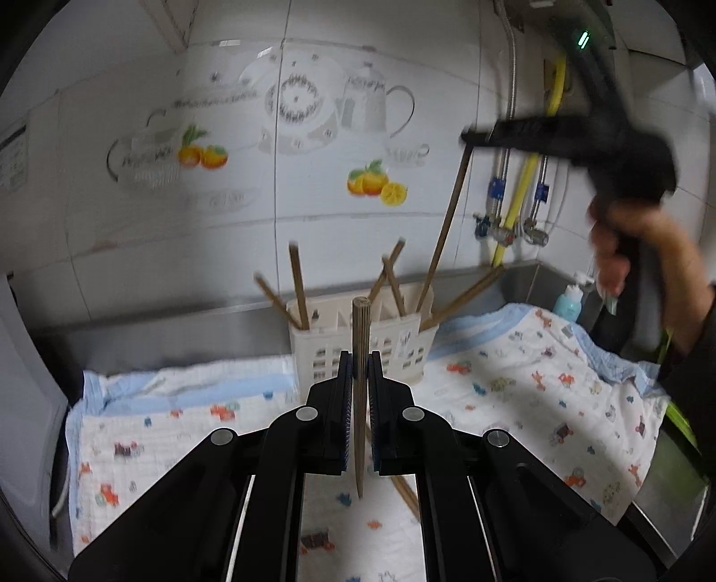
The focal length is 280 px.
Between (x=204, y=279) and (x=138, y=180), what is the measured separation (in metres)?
0.169

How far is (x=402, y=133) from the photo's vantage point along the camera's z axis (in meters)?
0.354

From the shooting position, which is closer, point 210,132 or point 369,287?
point 210,132

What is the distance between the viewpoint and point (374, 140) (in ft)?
1.134

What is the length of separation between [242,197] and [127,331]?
10.16 inches

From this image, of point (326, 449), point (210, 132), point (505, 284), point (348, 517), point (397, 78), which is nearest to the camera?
point (326, 449)

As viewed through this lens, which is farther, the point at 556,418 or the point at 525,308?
the point at 525,308

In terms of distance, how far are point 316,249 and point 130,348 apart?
0.331m

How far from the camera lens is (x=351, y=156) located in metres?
0.346

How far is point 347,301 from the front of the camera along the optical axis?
0.352 meters

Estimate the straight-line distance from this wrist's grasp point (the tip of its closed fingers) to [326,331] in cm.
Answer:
15.7

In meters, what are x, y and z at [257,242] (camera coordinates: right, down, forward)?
(-0.140, -0.064, 0.351)

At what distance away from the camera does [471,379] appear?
1.359 ft

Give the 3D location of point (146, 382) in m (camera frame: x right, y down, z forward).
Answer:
(-0.328, 0.142, 0.308)

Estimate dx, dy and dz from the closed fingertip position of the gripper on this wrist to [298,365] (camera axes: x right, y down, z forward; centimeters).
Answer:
(-7.2, 5.2, 17.2)

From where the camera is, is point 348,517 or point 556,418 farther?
point 556,418

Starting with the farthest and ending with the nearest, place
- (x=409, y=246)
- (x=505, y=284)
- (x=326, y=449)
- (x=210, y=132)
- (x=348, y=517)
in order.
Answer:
(x=505, y=284) > (x=409, y=246) > (x=210, y=132) > (x=348, y=517) > (x=326, y=449)

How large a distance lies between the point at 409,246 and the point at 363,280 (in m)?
0.098

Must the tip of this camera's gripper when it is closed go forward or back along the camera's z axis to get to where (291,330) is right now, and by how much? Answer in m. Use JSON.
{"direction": "forward", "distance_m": 0.149}

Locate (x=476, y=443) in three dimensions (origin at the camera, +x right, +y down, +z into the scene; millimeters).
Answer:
(34, 45, 66)

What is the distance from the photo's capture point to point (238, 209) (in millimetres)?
319

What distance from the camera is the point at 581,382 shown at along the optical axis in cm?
39.0

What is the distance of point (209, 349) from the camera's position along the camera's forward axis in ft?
1.176

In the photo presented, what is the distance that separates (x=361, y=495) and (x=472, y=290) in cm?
27.0

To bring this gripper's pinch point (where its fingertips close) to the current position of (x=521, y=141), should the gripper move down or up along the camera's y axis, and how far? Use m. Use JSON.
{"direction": "up", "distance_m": 0.128}

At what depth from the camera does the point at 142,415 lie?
275 millimetres

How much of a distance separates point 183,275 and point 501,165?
547mm
